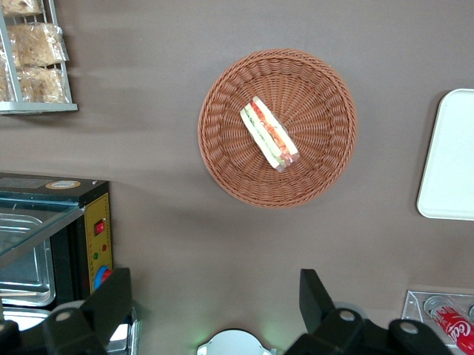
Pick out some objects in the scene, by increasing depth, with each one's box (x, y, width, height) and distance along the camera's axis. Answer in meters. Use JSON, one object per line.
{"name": "gray metal rack", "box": [0, 0, 78, 115], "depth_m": 0.429}
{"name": "wrapped sandwich", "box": [240, 96, 59, 76], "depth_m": 0.492}
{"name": "packaged bread", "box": [7, 23, 61, 44], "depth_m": 0.519}
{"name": "black toaster oven", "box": [0, 173, 113, 137], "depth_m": 0.530}
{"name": "packaged bread", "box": [18, 67, 50, 36], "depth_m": 0.532}
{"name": "brown wicker basket", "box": [198, 49, 159, 159], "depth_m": 0.555}
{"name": "metal baking tray", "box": [0, 239, 56, 68], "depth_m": 0.580}
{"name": "red soda can", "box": [424, 296, 50, 59], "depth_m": 0.594}
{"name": "white tray", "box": [418, 89, 56, 131], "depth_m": 0.603}
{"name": "metal baking tray", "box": [3, 307, 138, 48], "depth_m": 0.664}

